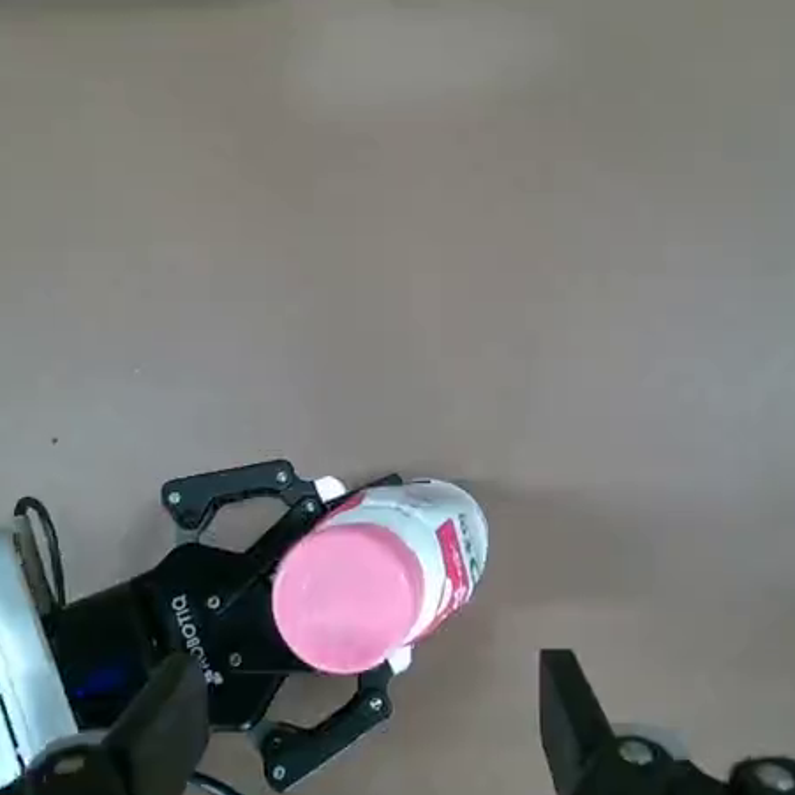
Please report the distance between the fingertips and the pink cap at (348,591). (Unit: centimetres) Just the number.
3.1

